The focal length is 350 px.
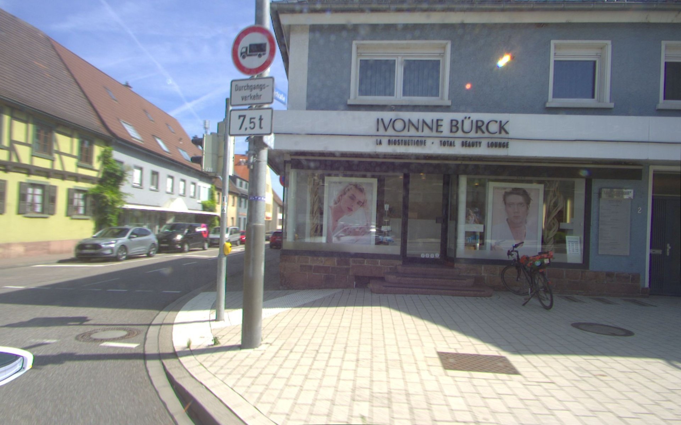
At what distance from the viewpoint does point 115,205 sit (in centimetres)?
2120

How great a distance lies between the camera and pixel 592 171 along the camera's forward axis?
7562 mm

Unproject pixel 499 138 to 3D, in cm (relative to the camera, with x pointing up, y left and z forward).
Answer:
(155, -317, 695)

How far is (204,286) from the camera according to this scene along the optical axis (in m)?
9.45

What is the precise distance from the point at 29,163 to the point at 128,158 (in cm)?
626

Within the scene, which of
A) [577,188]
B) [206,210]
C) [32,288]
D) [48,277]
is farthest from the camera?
[206,210]

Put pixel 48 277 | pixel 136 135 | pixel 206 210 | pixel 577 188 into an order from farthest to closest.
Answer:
pixel 206 210 → pixel 136 135 → pixel 48 277 → pixel 577 188

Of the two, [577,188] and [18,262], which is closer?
[577,188]

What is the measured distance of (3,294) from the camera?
762 centimetres

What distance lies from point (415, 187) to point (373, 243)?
376 centimetres

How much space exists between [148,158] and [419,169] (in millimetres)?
22447

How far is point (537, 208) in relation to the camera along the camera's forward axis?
8.41 m

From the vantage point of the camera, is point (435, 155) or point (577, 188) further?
point (577, 188)

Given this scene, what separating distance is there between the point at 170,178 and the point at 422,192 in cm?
2310

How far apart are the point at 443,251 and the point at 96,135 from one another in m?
20.0

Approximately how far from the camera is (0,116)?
1411 centimetres

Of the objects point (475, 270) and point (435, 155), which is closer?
point (435, 155)

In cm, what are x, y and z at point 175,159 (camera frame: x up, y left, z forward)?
(450, 1292, 2720)

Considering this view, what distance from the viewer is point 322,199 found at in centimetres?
957

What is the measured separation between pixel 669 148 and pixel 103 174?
23840 mm

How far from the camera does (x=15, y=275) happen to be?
35.4 feet

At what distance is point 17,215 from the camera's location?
15130mm

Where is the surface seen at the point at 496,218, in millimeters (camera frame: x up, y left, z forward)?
(12, -3773, 8476)
